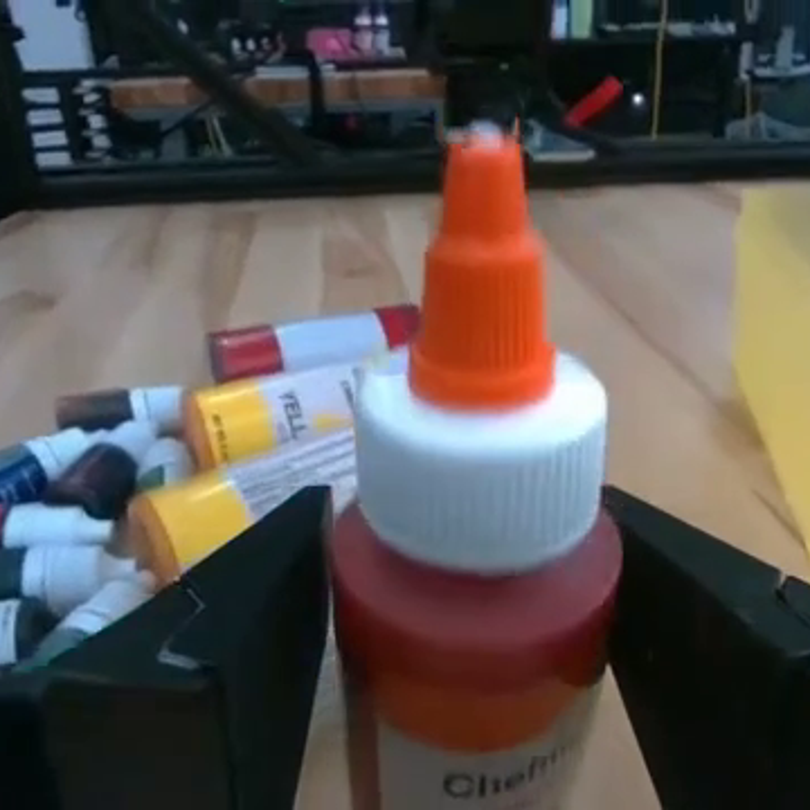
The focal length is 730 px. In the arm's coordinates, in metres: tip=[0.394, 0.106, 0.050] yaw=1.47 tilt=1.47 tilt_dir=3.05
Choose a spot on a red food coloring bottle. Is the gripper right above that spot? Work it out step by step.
Red food coloring bottle: at (473, 518)
Where the gripper would land: (480, 786)
Offset right in the picture: about -0.002 m
Offset up in the picture: about -0.029 m (measured in the arm's xy plane; from this camera angle, the point appears above the landing spot)
Picture right, in the arm's axes = (cos(yaw), sin(yaw)) = (cos(1.47), sin(1.47)) = (0.101, 0.995)
Picture up, in the arm's axes = (-sin(yaw), cos(yaw)) = (-0.995, 0.101)
Move = offset right * picture right + offset up * picture up = -0.002 * (0.101, 0.995) + (-0.029) * (-0.995, 0.101) = (0.029, -0.005) m
Target = tip + move = (0.394, 0.106) + (0.029, -0.005) = (0.423, 0.101) m
Distance to move = sqrt(0.029^2 + (-0.005)^2) = 0.029 m
Lined up (within 0.02 m)? 0.029 >= 0.02, so no
